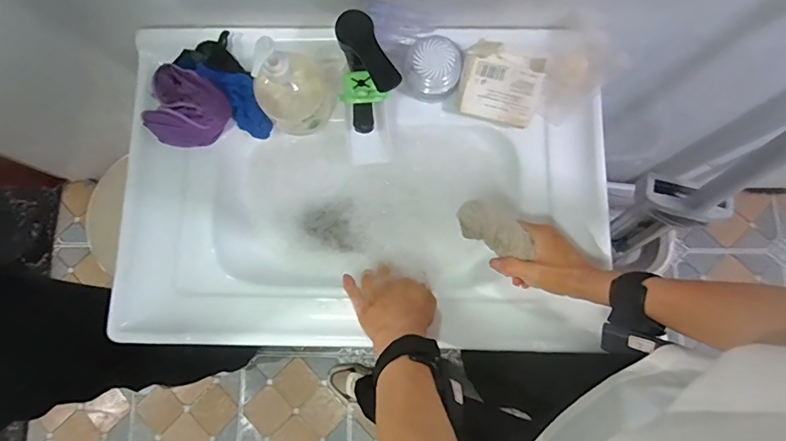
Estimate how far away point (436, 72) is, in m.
0.57
